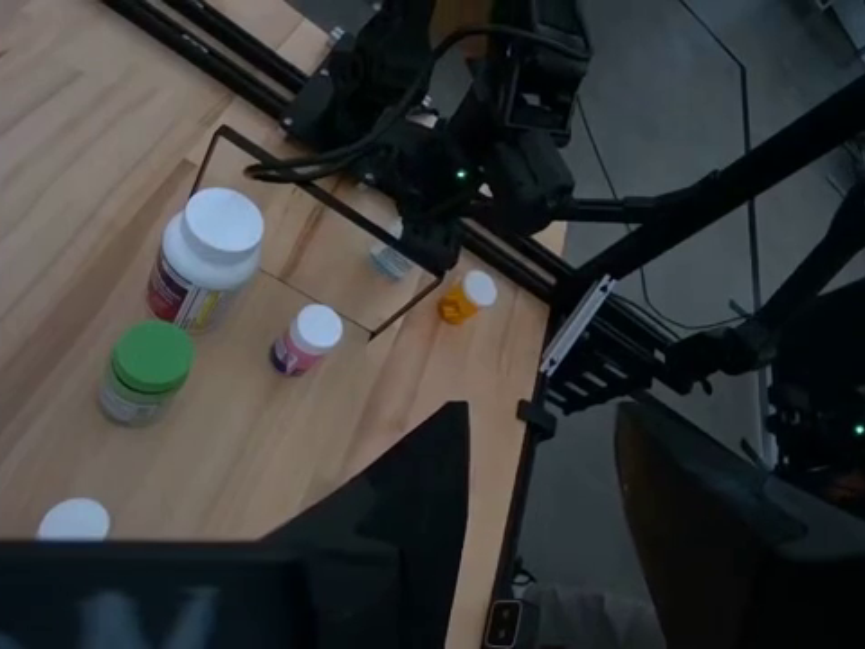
Query: Would a gripper starting at the left edge of the image have more or less risk of hitting the white cap at (78, 521) than one at the right edge?
[a] less
[b] more
Result: [b] more
Query: To tow the white cap at (78, 521) over to the white bottle at (213, 235), which way should the robot drag it, right or left?
[a] left
[b] right
Result: [b] right
Query: A scan reads the image's pixels row by row starting from the top. Which does it reach first, the white bottle at (213, 235) or the white cap at (78, 521)?
[a] the white bottle
[b] the white cap
Result: [a] the white bottle
Query: From the viewpoint of someone looking out from the camera, is the white bottle at (213, 235) on their right or left?
[a] right
[b] left
Result: [b] left
